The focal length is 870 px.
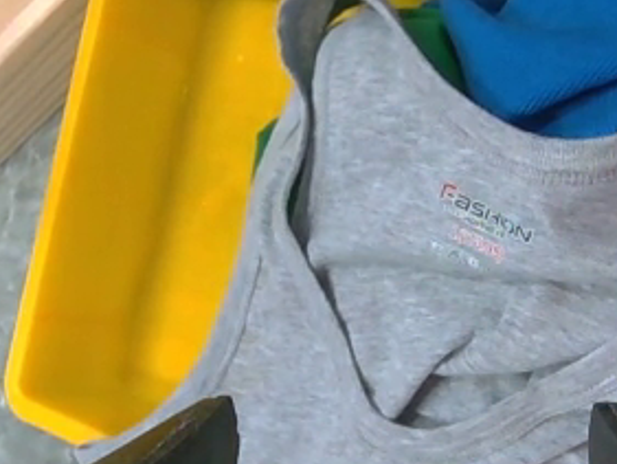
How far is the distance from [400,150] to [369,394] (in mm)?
92

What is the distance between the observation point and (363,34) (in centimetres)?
31.5

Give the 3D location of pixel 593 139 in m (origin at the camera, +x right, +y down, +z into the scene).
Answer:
(0.080, -0.026, 0.235)

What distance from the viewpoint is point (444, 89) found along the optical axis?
27.1 centimetres

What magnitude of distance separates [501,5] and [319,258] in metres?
0.117

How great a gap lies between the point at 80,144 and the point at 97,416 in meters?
0.132

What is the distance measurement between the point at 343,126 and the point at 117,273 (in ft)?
0.666

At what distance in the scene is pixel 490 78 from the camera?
274mm

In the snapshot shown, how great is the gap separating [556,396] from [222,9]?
0.298 meters

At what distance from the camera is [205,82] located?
0.479m

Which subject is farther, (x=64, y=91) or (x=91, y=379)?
(x=64, y=91)

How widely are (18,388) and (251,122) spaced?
0.572 ft

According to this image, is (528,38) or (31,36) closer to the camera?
(528,38)

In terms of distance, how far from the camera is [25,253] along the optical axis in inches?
21.58

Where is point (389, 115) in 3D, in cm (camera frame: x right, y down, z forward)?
(2.8, -3.9, 29.4)

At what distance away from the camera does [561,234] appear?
0.244 metres

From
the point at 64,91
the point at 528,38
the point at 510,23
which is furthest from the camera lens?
the point at 64,91

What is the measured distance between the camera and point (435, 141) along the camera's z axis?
28.2cm

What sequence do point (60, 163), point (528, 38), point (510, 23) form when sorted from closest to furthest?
point (528, 38)
point (510, 23)
point (60, 163)

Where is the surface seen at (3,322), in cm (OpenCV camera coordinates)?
(-18.3, 5.6, 55.3)

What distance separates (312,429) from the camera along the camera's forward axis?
0.341 metres

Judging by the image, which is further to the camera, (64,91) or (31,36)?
(64,91)

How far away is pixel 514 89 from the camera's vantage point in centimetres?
26.6
